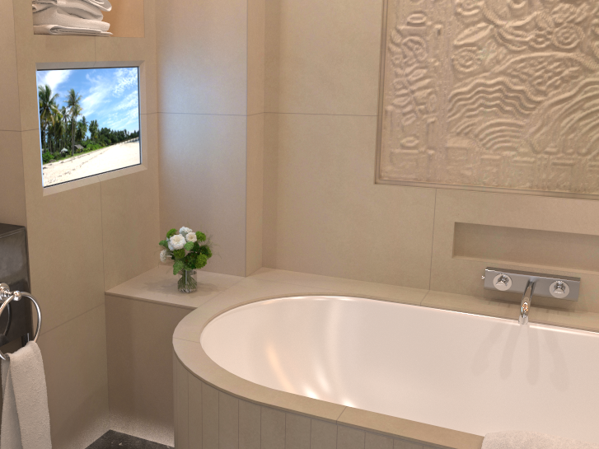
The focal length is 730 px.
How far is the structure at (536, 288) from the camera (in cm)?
229.5
